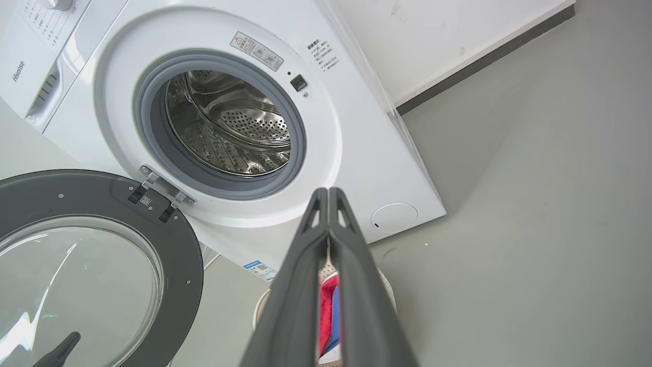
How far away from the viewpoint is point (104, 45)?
1.270ft

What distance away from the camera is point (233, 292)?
0.995 metres

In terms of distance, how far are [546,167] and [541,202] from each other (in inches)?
3.79

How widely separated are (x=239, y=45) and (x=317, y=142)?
21.4cm

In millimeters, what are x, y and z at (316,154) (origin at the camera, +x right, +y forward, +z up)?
(-14, 524, 56)

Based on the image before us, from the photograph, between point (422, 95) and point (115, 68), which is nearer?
point (115, 68)

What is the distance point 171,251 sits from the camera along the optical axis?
1.836ft

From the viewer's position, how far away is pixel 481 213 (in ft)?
1.944

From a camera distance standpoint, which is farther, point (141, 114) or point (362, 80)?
point (141, 114)

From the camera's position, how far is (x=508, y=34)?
85.7 centimetres

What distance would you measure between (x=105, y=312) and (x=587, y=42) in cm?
141.1

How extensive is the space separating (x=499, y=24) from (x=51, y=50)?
3.937 ft

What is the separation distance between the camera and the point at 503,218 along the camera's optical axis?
0.555 meters

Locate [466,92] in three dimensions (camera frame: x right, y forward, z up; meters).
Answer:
(0.526, 0.910, 0.325)

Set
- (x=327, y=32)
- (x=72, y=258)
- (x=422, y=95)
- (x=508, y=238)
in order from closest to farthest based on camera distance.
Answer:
(x=327, y=32)
(x=72, y=258)
(x=508, y=238)
(x=422, y=95)

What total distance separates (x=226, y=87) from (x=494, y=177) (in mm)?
807

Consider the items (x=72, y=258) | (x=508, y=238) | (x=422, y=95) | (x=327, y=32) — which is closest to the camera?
(x=327, y=32)

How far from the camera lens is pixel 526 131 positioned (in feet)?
2.156

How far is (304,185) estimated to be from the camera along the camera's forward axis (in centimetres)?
57.9

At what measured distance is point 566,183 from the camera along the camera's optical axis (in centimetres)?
51.8

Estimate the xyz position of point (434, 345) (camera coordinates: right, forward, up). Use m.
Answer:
(0.217, 0.479, -0.319)

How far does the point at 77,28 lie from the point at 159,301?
0.518 m
